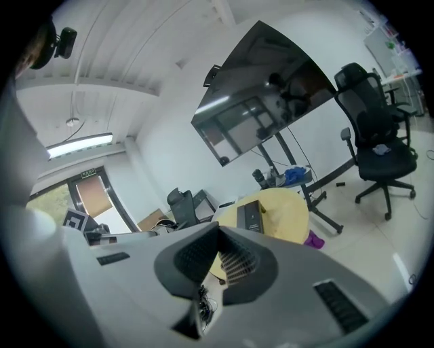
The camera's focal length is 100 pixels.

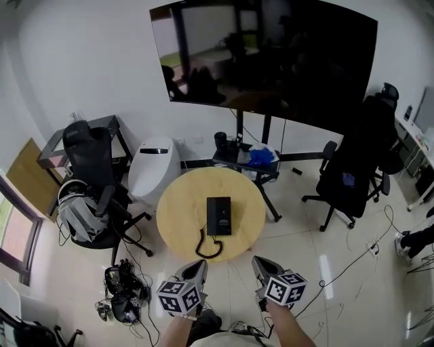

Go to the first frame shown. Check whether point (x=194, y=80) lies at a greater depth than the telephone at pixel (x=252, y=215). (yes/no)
yes

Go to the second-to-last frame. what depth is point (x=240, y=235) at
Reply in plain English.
Around 6.3 centimeters.

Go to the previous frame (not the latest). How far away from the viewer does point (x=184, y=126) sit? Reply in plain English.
Looks like 144.5 centimeters.

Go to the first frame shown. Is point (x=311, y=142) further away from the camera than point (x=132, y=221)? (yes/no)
no

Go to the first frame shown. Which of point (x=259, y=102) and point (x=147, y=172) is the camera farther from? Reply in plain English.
Point (x=147, y=172) is deeper.

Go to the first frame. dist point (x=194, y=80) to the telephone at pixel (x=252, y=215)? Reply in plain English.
Roughly 175.4 centimeters.

